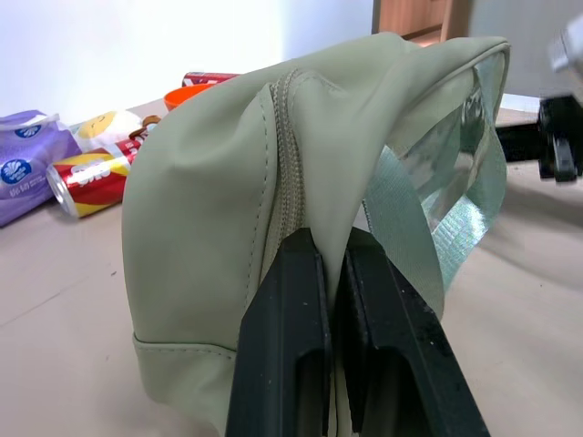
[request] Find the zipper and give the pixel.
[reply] <290, 174>
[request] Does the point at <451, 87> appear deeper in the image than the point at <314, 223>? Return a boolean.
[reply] true
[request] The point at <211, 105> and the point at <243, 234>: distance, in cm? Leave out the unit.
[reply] 4.2
